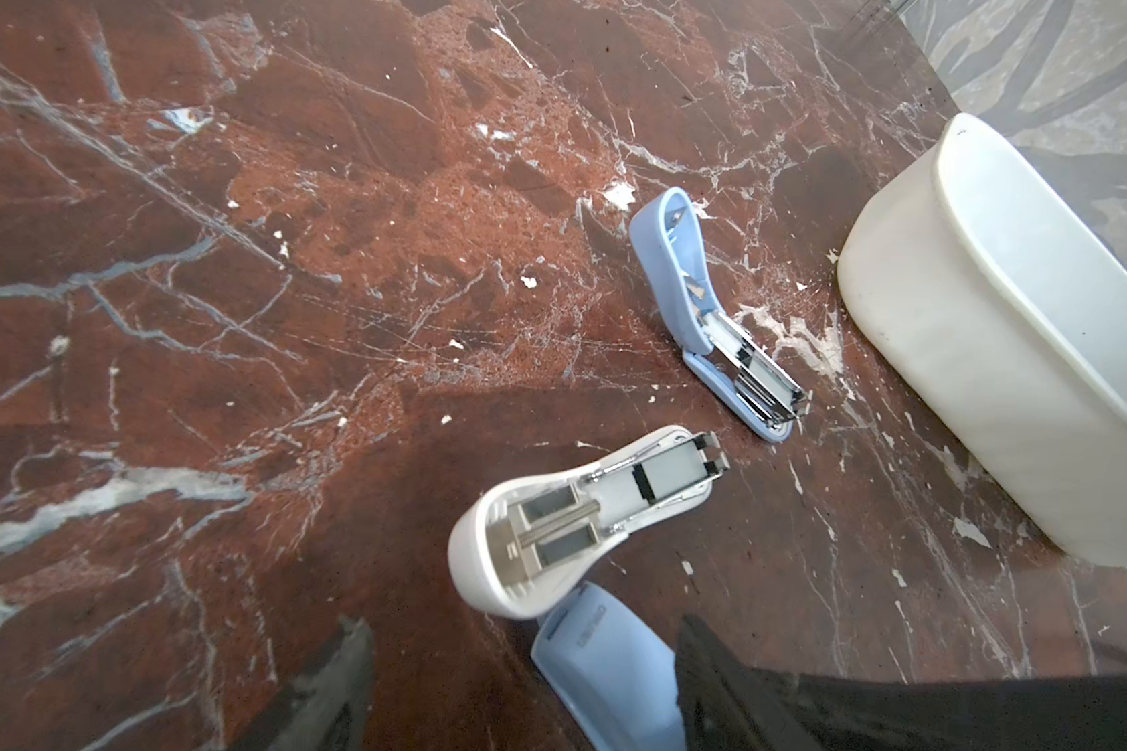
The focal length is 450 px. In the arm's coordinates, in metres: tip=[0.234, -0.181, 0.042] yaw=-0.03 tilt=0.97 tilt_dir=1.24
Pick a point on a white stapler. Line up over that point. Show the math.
White stapler: pixel (576, 521)
Where the gripper would land: (467, 639)
Gap right in the picture: about 0.025 m
Gap up in the picture: about 0.027 m
Picture right, in the arm's axes = (cos(yaw), sin(yaw)) = (cos(-0.03), sin(-0.03)) = (1.000, -0.030)
Picture up, in the arm's axes = (-sin(yaw), cos(yaw)) = (0.030, 1.000)
Move = gap right * picture right + gap up * picture up = 0.025 * (1.000, -0.030) + 0.027 * (0.030, 1.000) = (0.026, 0.026) m
New position = tip + move = (0.234, -0.181) + (0.026, 0.026) = (0.260, -0.155) m
Distance to move = sqrt(0.026^2 + 0.026^2) = 0.037 m
Lined up to begin with (within 0.02 m)? 0.037 >= 0.02, so no
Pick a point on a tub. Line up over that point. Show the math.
Tub: pixel (994, 347)
Where the gripper would land: (467, 639)
Gap right in the picture: about 0.238 m
Gap up in the picture: about 0.108 m
Picture right, in the arm's axes = (cos(yaw), sin(yaw)) = (cos(-0.03), sin(-0.03)) = (1.000, -0.030)
Picture up, in the arm's axes = (-sin(yaw), cos(yaw)) = (0.030, 1.000)
Move = gap right * picture right + gap up * picture up = 0.238 * (1.000, -0.030) + 0.108 * (0.030, 1.000) = (0.241, 0.101) m
New position = tip + move = (0.234, -0.181) + (0.241, 0.101) = (0.475, -0.080) m
Distance to move = sqrt(0.241^2 + 0.101^2) = 0.261 m
Lined up to begin with (within 0.02 m)? 0.261 >= 0.02, so no
